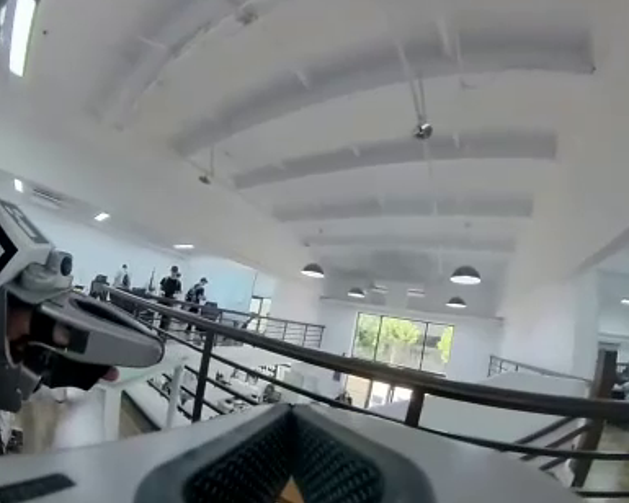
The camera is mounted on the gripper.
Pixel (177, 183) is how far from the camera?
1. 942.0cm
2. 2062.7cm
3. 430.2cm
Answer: 3
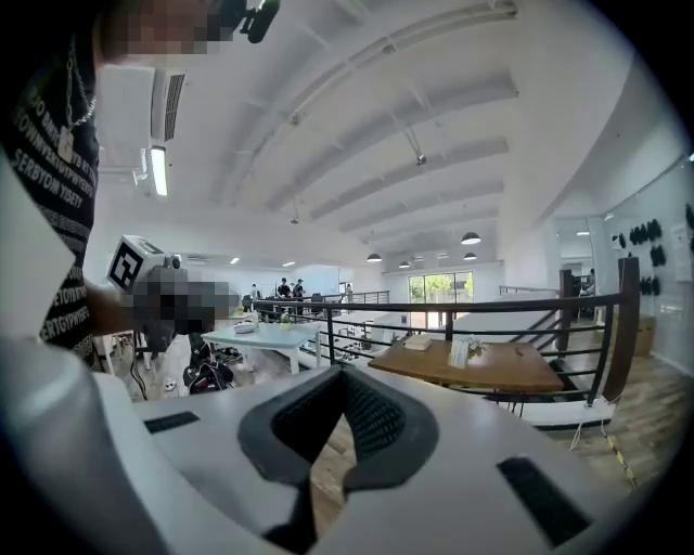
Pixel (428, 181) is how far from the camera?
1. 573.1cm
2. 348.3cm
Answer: 2
